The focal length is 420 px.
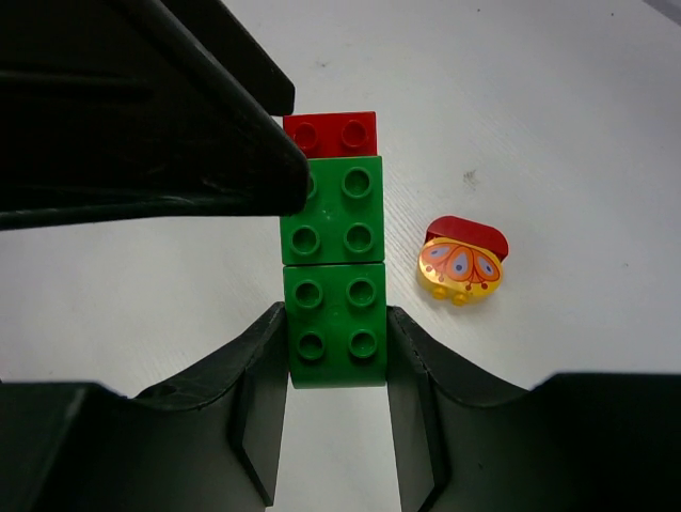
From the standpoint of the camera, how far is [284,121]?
0.456 ft

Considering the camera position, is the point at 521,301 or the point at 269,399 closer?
the point at 269,399

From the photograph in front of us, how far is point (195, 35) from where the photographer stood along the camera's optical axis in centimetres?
14.6

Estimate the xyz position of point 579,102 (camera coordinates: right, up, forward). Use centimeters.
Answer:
(21.8, 14.0, 38.2)

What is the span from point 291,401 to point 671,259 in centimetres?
31.9

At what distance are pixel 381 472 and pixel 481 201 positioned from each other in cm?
23.2

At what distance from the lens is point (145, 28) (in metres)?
0.064

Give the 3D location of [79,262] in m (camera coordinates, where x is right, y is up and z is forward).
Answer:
(-0.245, -0.006, 0.389)

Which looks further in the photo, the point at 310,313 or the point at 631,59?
the point at 631,59

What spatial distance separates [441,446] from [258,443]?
4.4cm

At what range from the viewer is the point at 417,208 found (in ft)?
1.205

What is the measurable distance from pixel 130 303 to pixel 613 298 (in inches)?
15.79

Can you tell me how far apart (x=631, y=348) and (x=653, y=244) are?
3.48 inches

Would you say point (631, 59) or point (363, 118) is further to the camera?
point (631, 59)

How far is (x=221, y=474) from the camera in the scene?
64 mm

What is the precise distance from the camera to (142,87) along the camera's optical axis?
0.069 meters

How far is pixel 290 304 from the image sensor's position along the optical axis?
0.129m

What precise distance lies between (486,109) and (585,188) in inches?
4.43

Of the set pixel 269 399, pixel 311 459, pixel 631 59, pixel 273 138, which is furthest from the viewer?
pixel 631 59

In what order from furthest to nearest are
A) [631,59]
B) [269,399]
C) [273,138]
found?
[631,59], [269,399], [273,138]

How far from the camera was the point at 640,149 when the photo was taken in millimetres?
361

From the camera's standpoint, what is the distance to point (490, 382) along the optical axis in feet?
0.260

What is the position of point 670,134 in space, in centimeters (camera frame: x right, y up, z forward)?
(28.6, 10.5, 36.2)
